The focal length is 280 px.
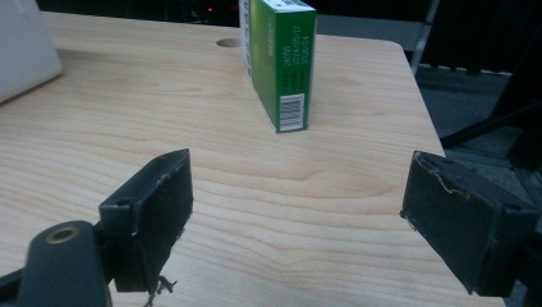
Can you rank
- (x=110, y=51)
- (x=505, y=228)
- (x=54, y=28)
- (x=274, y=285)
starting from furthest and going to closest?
(x=54, y=28) > (x=110, y=51) > (x=274, y=285) > (x=505, y=228)

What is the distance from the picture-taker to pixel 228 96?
0.917 ft

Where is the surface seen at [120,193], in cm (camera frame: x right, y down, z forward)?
(-3.6, 1.0, 6.6)

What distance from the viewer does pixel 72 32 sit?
0.45 m

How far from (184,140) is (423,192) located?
0.18 m

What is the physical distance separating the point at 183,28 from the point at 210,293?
46.8 centimetres

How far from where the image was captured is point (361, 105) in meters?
0.27

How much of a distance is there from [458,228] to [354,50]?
37.6cm

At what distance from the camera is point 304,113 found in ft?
0.72

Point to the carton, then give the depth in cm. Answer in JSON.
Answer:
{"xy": [281, 60], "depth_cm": 19.1}

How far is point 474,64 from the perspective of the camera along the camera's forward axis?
1.77 metres

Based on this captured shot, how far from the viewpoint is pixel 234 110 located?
257mm

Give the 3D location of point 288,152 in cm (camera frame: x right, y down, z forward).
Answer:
(1.3, 0.0, 20.8)

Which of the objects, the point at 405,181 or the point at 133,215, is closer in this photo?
the point at 133,215

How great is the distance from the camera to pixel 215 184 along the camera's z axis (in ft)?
0.59

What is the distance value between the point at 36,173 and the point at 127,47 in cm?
26.7

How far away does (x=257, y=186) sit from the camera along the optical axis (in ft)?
0.59

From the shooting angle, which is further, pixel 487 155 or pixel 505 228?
pixel 487 155
